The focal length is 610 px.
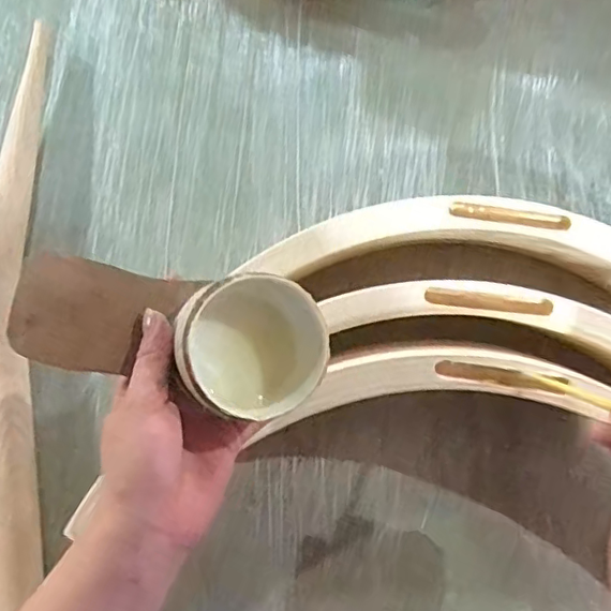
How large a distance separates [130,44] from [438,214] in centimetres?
38.3

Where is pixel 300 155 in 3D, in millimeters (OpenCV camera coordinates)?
(-5, -141, 572)

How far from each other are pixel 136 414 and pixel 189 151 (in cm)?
33.1

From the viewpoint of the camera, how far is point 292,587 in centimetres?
44.7

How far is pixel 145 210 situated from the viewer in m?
0.555

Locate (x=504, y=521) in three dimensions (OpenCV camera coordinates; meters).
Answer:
(0.148, 0.161, 0.453)

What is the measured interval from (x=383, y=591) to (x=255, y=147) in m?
0.397

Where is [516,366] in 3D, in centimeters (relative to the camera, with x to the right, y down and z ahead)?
(14.1, 4.1, 40.8)

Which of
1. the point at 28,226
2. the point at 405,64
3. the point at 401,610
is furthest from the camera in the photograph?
the point at 405,64

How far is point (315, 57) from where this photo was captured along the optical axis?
61.0 centimetres

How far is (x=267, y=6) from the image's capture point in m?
0.625

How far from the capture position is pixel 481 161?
0.562 meters

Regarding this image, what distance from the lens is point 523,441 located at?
0.481 m

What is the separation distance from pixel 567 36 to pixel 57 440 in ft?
1.969

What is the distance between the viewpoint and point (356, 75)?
60.2 centimetres

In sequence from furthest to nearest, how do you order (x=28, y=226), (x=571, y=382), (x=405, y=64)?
(x=405, y=64) → (x=28, y=226) → (x=571, y=382)

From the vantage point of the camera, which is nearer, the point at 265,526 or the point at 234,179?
the point at 265,526

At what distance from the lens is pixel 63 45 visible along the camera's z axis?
2.000 feet

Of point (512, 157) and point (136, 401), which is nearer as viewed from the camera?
point (136, 401)

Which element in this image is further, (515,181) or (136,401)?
(515,181)

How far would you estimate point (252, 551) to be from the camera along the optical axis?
0.456 m

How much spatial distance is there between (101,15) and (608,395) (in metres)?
0.595

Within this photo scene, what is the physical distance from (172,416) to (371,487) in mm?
204
